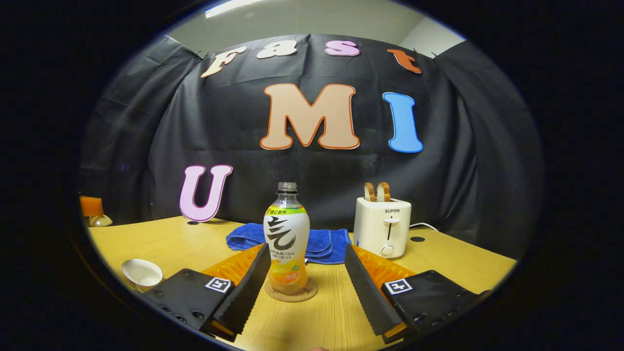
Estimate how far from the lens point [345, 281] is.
Depth: 25.6 centimetres.
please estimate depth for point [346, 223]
Around 57.8 centimetres.
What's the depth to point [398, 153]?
Approximately 54.3 centimetres.
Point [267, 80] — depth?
Its depth is about 58.0 centimetres.
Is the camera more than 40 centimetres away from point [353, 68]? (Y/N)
Y
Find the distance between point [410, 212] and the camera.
I'd say 31.6 centimetres.
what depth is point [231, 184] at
Close to 61.4 centimetres.
